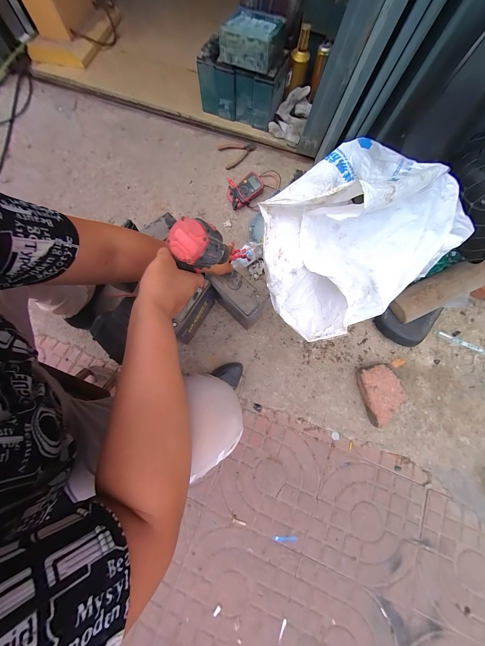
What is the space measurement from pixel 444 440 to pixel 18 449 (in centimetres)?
94.9

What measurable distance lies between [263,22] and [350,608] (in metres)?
1.721

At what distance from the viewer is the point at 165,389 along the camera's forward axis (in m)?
0.221

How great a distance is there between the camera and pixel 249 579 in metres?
0.600

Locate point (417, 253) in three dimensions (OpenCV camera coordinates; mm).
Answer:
(372, -151, 474)

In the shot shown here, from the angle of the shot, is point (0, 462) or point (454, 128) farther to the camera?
point (454, 128)

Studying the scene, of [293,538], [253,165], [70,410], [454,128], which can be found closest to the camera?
[70,410]

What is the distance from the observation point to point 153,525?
171 mm

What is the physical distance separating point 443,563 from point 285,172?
1326 millimetres

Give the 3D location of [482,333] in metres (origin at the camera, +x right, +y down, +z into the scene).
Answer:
(0.797, 0.035, 0.743)

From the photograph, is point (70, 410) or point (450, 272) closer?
point (70, 410)

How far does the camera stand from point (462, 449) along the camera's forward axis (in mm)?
653

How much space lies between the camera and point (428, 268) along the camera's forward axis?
22.99 inches

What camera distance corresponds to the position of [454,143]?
1.710 ft

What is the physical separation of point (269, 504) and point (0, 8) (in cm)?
225.8

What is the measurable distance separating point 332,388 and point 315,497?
320 mm

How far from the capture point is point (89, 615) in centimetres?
12.4

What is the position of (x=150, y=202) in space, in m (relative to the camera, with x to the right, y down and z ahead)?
(-0.372, -0.485, 0.866)

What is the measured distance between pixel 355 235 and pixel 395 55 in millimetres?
407

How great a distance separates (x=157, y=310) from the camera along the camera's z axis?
0.830ft

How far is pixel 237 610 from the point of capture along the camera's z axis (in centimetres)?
58.7

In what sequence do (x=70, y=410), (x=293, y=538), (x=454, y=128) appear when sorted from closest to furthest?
(x=70, y=410)
(x=454, y=128)
(x=293, y=538)

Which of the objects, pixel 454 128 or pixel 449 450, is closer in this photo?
pixel 454 128
